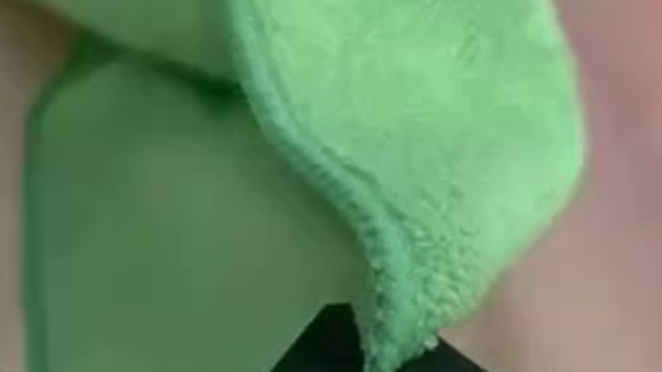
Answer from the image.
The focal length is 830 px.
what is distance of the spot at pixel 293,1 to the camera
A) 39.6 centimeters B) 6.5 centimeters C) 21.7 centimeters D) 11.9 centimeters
D) 11.9 centimeters
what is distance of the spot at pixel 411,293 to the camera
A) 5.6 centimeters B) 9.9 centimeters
B) 9.9 centimeters
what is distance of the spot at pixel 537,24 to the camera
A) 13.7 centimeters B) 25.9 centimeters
A) 13.7 centimeters
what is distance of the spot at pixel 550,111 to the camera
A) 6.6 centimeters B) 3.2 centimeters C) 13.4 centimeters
C) 13.4 centimeters
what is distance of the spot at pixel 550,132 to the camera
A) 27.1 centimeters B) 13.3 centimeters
B) 13.3 centimeters
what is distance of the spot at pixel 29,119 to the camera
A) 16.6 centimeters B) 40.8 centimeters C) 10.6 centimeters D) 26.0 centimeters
D) 26.0 centimeters
